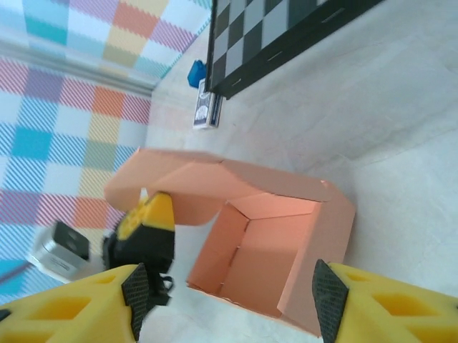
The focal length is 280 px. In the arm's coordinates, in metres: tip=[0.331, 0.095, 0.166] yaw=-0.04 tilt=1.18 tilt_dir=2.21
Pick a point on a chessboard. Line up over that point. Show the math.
Chessboard: at (252, 31)
Spot straight below the gripper: (442, 274)
Gap right in the image: about -0.117 m
Gap up in the image: about 0.276 m
Image right, in the arm's axes = (cos(yaw), sin(yaw)) = (cos(-0.04), sin(-0.04)) = (0.999, -0.040)
Image up, in the arm's axes = (-sin(yaw), cos(yaw)) = (0.040, 0.999)
Move = gap right * image right + gap up * image up = -0.117 * (0.999, -0.040) + 0.276 * (0.040, 0.999) = (-0.106, 0.280) m
Target = tip + move = (0.331, 0.095) + (-0.106, 0.280) = (0.225, 0.375) m
Distance to move = sqrt((-0.106)^2 + 0.280^2) = 0.299 m
Lined up before moving (within 0.02 m)? 0.299 >= 0.02, so no
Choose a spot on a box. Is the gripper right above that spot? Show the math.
Box: at (205, 117)
Spot straight below the gripper: (442, 274)
Gap right in the image: about -0.274 m
Gap up in the image: about 0.245 m
Image right, in the arm's axes = (cos(yaw), sin(yaw)) = (cos(-0.04), sin(-0.04)) = (0.999, -0.040)
Image up, in the arm's axes = (-sin(yaw), cos(yaw)) = (0.040, 0.999)
Move = gap right * image right + gap up * image up = -0.274 * (0.999, -0.040) + 0.245 * (0.040, 0.999) = (-0.264, 0.256) m
Target = tip + move = (0.331, 0.095) + (-0.264, 0.256) = (0.067, 0.351) m
Distance to move = sqrt((-0.264)^2 + 0.256^2) = 0.368 m
Lined up (within 0.02 m)? 0.368 >= 0.02, so no
